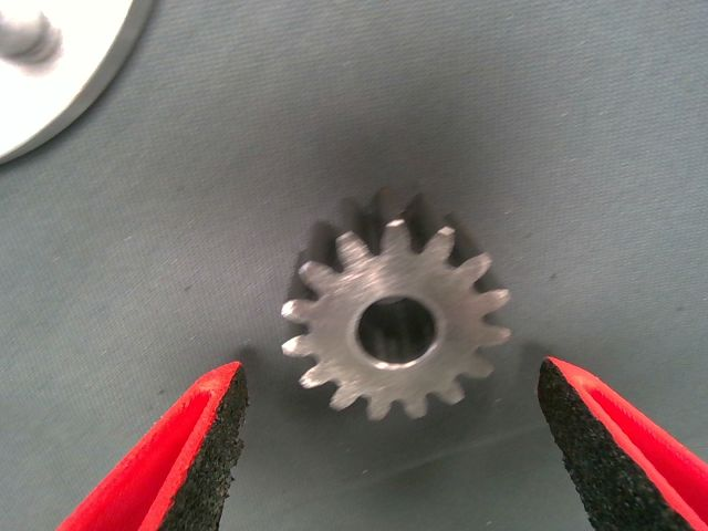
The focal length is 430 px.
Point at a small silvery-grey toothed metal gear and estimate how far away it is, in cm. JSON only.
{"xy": [422, 279], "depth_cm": 7.5}
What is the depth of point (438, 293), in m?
0.076
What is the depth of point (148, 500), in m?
0.065
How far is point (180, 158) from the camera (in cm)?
8.8
